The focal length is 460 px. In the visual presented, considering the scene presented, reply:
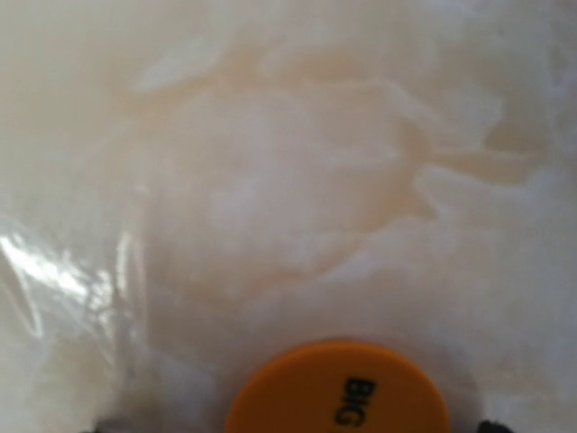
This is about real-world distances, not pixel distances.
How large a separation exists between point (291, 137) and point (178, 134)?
0.02 meters

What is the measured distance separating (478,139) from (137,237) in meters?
0.07

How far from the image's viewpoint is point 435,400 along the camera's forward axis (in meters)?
0.09

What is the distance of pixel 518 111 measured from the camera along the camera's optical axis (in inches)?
3.32

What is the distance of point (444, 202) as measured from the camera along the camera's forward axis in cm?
8.7

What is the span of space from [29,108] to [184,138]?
0.106 feet

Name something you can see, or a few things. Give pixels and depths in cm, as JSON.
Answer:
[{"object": "orange disc", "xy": [338, 391], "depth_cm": 8.9}]

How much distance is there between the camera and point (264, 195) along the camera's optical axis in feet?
0.28

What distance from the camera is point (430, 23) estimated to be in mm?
81

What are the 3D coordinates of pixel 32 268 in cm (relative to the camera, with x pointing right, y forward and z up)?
(-5.2, 8.7, -1.1)

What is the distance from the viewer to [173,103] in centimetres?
8.3

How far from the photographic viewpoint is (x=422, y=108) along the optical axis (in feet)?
0.28

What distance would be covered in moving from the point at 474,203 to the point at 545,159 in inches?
0.72

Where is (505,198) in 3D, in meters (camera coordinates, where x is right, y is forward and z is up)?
(0.044, 0.087, 0.004)

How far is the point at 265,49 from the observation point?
0.08m
